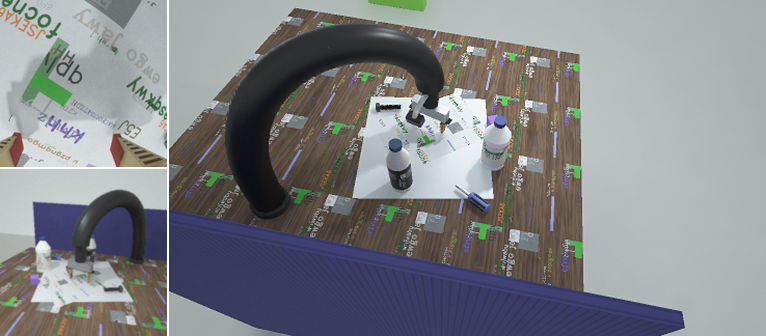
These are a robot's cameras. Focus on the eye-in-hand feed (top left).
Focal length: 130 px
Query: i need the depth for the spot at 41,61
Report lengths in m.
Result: 0.095 m
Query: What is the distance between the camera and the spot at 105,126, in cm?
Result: 11.7 cm
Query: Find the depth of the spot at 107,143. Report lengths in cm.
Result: 12.2 cm
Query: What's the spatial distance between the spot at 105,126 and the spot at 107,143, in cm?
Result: 2.2 cm
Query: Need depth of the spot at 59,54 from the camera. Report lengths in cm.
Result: 9.6 cm
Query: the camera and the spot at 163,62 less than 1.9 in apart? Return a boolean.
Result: false
